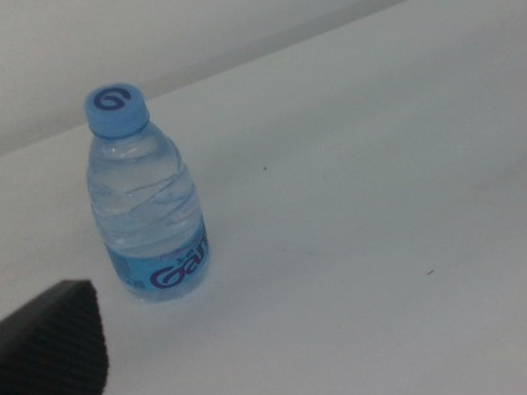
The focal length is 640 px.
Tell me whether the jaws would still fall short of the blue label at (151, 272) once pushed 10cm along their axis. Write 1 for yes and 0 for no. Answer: 1
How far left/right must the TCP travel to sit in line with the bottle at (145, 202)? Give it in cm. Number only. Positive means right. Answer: -11.2
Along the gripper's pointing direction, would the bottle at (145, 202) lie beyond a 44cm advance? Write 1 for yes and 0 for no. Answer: 0
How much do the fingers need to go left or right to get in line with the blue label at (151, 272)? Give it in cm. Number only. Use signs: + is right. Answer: -12.0
